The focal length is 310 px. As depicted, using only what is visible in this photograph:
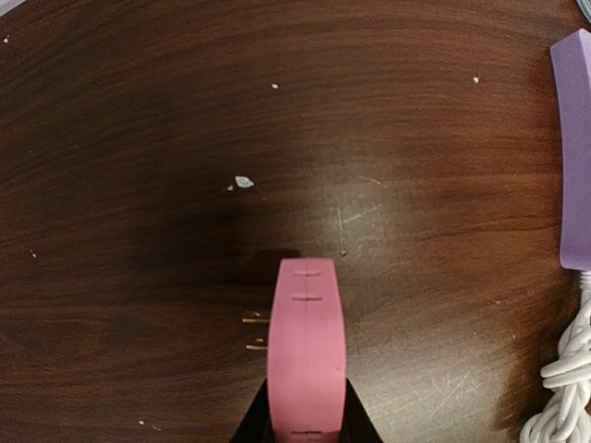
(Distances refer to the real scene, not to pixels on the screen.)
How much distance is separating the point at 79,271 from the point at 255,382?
0.347 feet

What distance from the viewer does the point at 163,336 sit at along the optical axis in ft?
0.440

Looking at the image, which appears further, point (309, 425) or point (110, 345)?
point (110, 345)

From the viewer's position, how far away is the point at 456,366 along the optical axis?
14.5 centimetres

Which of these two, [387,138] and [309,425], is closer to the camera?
[309,425]

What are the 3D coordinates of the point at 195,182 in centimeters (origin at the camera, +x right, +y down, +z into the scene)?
(-4.9, -2.2, 13.4)

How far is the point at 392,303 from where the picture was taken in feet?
0.464

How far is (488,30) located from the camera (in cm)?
14.2

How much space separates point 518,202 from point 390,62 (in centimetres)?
10.4

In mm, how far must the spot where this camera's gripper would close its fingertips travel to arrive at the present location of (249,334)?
51

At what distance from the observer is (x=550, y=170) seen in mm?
147

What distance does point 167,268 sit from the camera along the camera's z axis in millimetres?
134

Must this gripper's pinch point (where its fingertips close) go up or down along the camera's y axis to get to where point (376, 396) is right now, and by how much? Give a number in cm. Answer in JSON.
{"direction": "down", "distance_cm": 3.3}

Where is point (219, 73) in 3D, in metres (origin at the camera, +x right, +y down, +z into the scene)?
(-0.040, -0.076, 0.133)

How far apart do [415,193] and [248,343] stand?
106 millimetres

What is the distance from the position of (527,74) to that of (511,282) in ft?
0.432

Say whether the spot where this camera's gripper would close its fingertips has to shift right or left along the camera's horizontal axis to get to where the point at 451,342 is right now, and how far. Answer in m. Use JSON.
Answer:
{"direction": "right", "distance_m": 0.077}

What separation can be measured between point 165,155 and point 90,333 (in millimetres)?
101

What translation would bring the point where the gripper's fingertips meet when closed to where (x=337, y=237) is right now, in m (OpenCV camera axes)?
(0.014, -0.050, 0.046)

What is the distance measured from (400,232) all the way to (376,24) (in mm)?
111

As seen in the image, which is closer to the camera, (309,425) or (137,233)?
(309,425)

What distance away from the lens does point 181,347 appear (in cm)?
13.5

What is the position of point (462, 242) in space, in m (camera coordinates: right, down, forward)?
(0.080, 0.006, 0.143)

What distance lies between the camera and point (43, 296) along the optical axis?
0.129m

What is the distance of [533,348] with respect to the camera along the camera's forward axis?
149 millimetres
